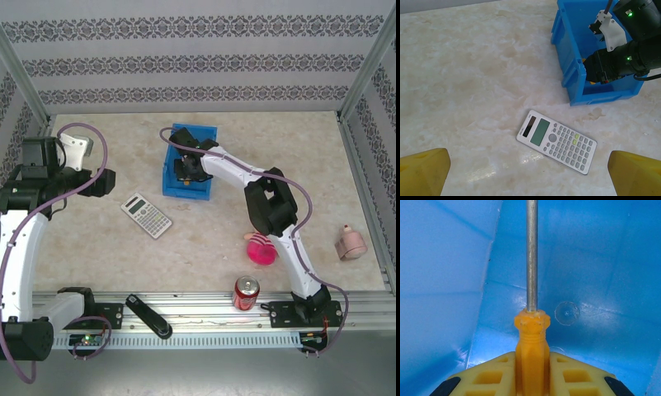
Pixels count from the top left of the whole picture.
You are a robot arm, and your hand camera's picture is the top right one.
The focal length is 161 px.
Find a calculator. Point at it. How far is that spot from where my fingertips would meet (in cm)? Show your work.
Where the fingertips would meet: pixel (529, 157), depth ≈ 9.4 cm
Calculator: pixel (557, 140), depth ≈ 35.5 cm
Ahead = object depth − fingertip depth = 35.5 − 9.4 = 26.1 cm
Right of the fingertips ≈ 6.4 cm
Down from the fingertips ≈ 5.8 cm
Distance = √(ahead² + right² + down²) = √(26.1² + 6.4² + 5.8²) = 27.5 cm
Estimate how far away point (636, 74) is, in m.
0.289
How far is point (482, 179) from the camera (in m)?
0.329
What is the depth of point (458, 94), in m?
0.389
